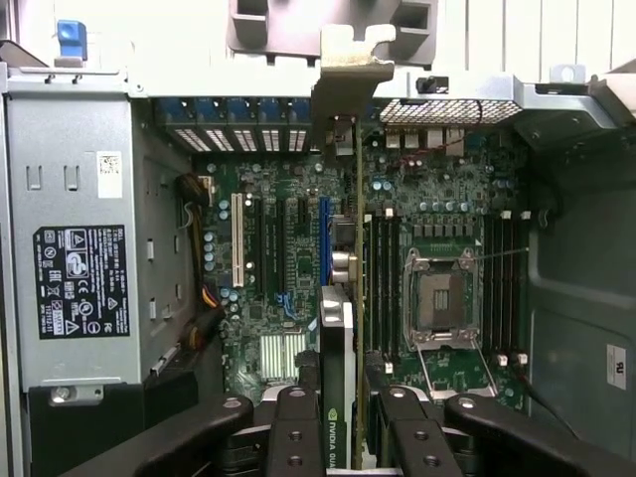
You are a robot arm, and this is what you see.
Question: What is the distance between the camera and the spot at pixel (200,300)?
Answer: Approximately 34.8 centimetres.

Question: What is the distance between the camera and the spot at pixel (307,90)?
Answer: Approximately 22.2 centimetres.

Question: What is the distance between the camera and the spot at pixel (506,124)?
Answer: Approximately 34.5 centimetres.

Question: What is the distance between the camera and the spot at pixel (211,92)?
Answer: Approximately 21.7 centimetres.

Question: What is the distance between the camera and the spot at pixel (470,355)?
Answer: Approximately 39.5 centimetres.

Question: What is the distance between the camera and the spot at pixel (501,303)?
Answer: Approximately 39.3 centimetres.

